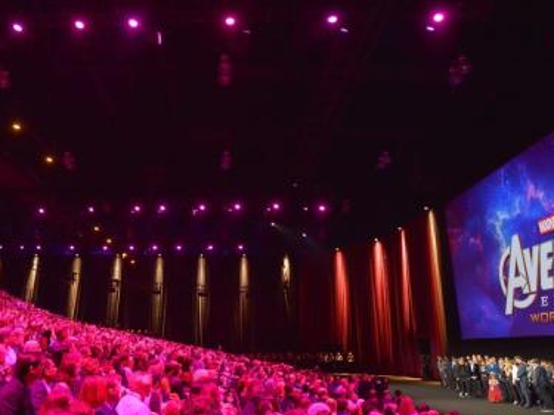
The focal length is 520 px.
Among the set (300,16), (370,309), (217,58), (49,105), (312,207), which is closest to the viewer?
(300,16)

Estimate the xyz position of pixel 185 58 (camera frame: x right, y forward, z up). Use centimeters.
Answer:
(-191, 1060, 310)

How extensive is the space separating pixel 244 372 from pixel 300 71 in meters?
6.23

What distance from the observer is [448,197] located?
1523 centimetres

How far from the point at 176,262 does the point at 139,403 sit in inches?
1013

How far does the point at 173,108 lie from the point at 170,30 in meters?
3.01

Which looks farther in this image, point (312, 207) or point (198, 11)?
point (312, 207)

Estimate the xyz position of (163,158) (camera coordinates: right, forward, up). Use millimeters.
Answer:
(-3565, 15944, 1523)

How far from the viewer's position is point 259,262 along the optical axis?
2954 cm

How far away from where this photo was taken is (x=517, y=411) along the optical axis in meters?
11.2

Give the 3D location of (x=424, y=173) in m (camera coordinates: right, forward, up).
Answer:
(4.10, 15.35, 0.97)

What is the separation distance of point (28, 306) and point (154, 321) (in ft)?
25.8

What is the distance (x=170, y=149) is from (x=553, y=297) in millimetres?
10092

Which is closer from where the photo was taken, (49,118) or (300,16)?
(300,16)

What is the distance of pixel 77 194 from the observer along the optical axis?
19.5 meters

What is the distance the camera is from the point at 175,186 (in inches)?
727

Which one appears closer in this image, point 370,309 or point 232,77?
point 232,77

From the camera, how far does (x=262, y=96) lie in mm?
12279

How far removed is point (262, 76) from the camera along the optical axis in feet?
35.8

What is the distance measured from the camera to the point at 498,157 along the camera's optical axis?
12.6m

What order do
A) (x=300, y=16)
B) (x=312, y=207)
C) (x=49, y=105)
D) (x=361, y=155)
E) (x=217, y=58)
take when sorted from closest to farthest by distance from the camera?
(x=300, y=16)
(x=217, y=58)
(x=49, y=105)
(x=361, y=155)
(x=312, y=207)

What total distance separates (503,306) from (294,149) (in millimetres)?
6328

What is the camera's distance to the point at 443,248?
15876 millimetres
